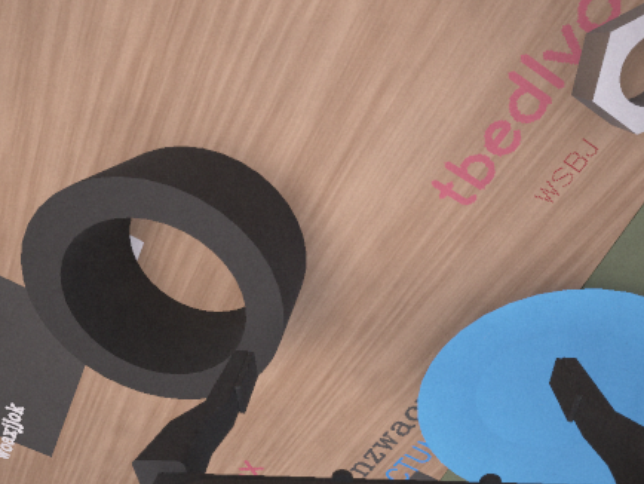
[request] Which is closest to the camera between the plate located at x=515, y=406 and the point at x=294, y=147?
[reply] the point at x=294, y=147
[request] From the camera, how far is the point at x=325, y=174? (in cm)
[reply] 18.8 cm
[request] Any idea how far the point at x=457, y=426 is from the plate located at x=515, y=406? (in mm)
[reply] 36 mm
